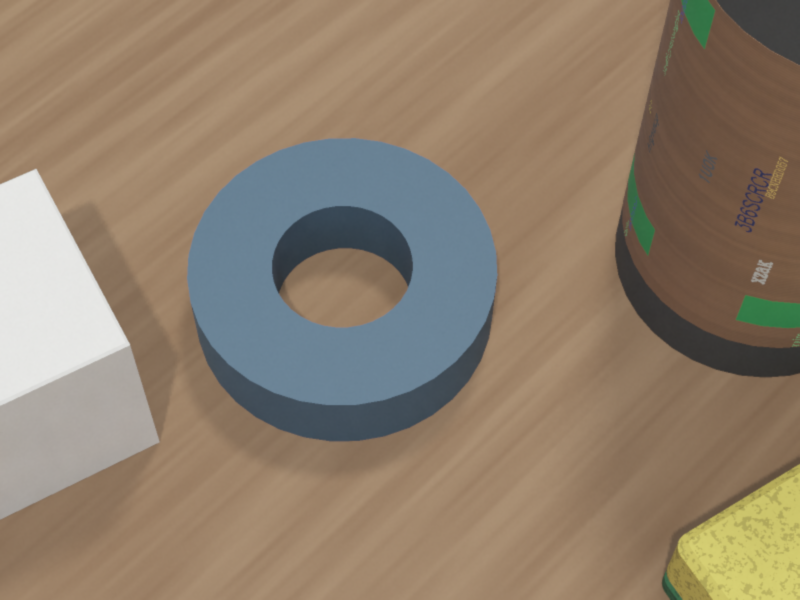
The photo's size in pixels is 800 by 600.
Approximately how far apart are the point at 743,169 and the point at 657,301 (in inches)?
2.53

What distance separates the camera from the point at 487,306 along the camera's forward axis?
0.357 meters

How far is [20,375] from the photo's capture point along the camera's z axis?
1.033ft

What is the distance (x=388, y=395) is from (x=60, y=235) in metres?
0.077

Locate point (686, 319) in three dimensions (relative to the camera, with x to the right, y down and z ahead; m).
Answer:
(0.064, 0.004, 0.360)

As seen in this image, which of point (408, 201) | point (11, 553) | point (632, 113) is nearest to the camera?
point (11, 553)

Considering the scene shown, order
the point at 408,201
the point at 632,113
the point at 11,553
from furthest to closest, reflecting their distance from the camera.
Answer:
the point at 632,113, the point at 408,201, the point at 11,553

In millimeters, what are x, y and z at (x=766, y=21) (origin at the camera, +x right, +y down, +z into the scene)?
(62, -47, 272)

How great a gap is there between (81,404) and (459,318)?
8.5 cm

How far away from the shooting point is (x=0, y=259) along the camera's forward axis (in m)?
0.328

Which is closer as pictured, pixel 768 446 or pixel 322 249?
pixel 768 446

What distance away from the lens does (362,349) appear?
0.351m

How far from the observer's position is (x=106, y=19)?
42.0 centimetres

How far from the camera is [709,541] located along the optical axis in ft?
1.060

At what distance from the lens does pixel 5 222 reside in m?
0.332

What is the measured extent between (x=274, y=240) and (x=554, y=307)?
0.068 meters

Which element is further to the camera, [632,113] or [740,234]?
[632,113]

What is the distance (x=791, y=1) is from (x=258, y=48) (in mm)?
183

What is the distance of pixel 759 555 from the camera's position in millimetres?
322

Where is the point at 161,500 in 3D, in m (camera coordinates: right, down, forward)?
(-0.053, 0.044, 0.354)

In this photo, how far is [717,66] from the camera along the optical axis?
0.956 feet

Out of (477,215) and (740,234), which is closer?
(740,234)

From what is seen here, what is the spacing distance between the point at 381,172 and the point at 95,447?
0.092m
